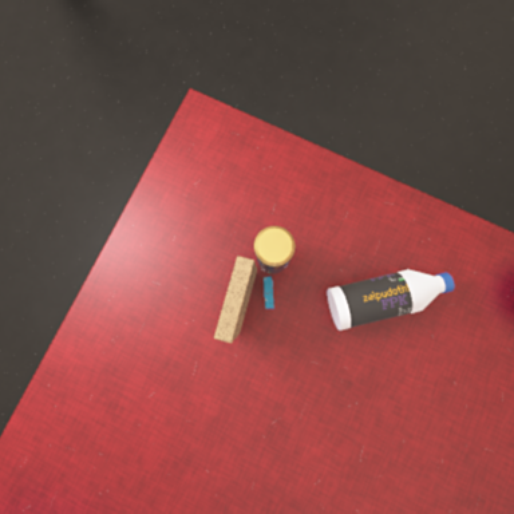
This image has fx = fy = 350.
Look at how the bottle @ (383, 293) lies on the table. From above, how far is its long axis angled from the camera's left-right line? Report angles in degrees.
13°

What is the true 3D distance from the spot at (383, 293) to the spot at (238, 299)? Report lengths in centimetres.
22 centimeters

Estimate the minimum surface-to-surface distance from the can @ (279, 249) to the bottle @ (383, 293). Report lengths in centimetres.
7 centimeters

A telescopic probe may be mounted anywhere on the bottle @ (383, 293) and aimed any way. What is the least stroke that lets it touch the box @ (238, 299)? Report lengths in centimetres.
12 centimeters

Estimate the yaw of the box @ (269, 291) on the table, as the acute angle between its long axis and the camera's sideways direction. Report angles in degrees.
86°

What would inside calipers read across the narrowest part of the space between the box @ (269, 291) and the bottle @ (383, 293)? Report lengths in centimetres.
9 centimeters

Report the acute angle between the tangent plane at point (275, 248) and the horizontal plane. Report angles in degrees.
0°

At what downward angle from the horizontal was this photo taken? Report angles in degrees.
83°

